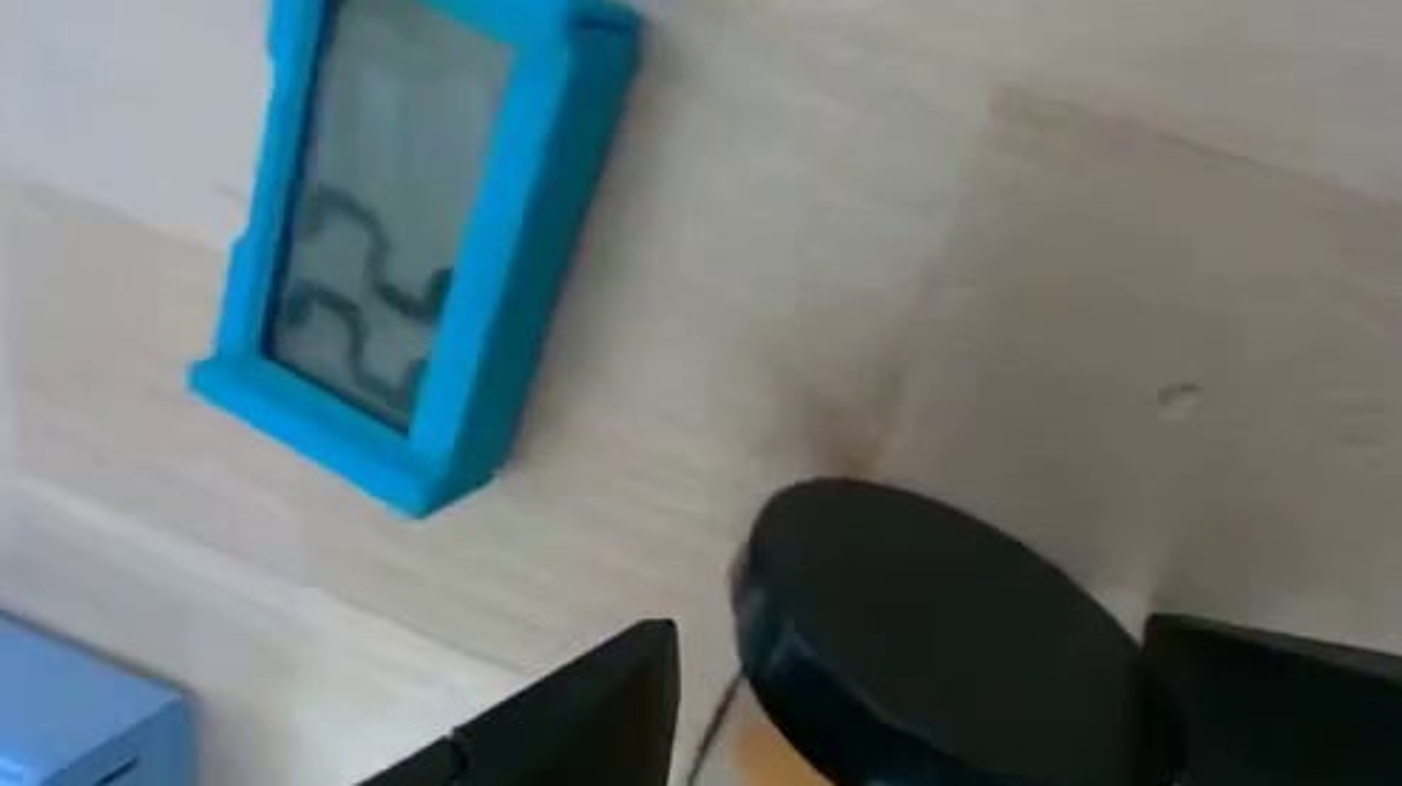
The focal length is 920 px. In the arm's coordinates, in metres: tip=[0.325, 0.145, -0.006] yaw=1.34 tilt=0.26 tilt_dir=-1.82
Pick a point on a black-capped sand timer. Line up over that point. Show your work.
Black-capped sand timer: at (923, 705)
Where the gripper would land: (926, 660)
Gap right in the image ≈ 0.005 m
Gap up in the image ≈ 0.011 m, ignoring height (the point only appears below the landing spot because of the viewpoint)
Image right, in the arm's axes = (cos(yaw), sin(yaw)) = (cos(1.34), sin(1.34)) = (0.229, 0.973)
Image up, in the arm's axes = (-sin(yaw), cos(yaw)) = (-0.973, 0.229)
Move = gap right * image right + gap up * image up = 0.005 * (0.229, 0.973) + 0.011 * (-0.973, 0.229) = (-0.010, 0.007) m
Target = tip + move = (0.325, 0.145) + (-0.010, 0.007) = (0.315, 0.152) m
Distance to move = sqrt((-0.010)^2 + 0.007^2) = 0.012 m
Lined up already (within 0.02 m)? 0.012 < 0.02, so yes
